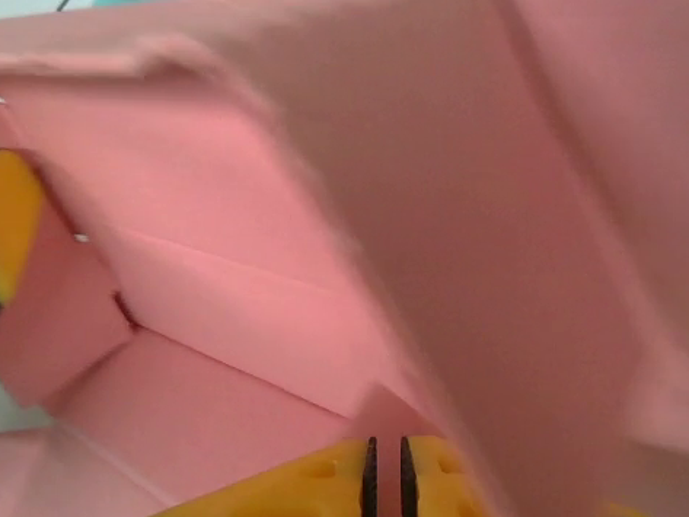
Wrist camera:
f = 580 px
pixel x=42, y=472 z-depth ... 18 cm.
farther from lens, pixel x=206, y=420 or pixel x=424, y=462 ... Pixel x=206, y=420.
range to pixel x=28, y=367 ... 17 cm.
d(pixel x=53, y=134, pixel x=12, y=226) ... 3 cm.
pixel x=53, y=134 distance from lens ... 14 cm.
